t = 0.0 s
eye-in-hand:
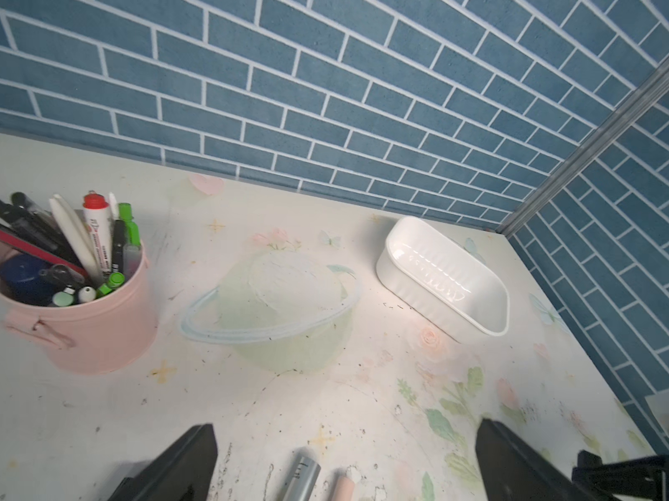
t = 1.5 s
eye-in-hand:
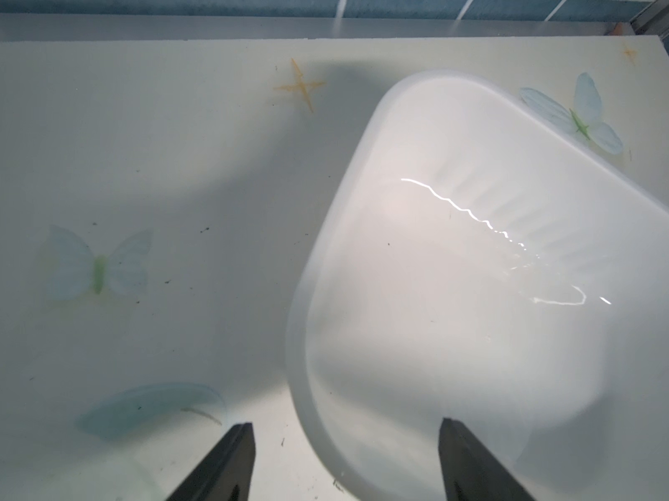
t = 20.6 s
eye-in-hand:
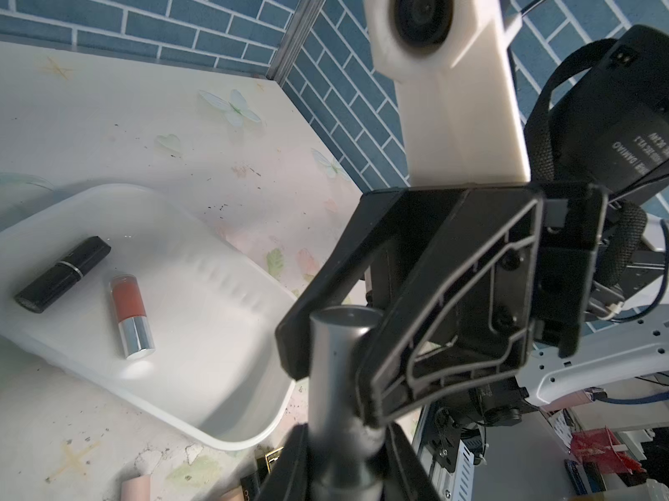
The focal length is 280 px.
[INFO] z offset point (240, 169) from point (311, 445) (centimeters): 41.5
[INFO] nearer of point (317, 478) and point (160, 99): point (317, 478)
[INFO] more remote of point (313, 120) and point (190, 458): point (313, 120)
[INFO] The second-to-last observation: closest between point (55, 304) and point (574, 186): point (55, 304)
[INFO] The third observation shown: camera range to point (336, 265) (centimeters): 10.2
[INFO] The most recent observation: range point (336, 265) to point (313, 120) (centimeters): 72.7
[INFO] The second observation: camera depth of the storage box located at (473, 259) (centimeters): 17.3
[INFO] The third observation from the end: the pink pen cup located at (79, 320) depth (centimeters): 21.7
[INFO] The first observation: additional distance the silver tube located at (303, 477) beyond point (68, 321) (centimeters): 5.7
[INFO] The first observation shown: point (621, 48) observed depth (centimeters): 51.8
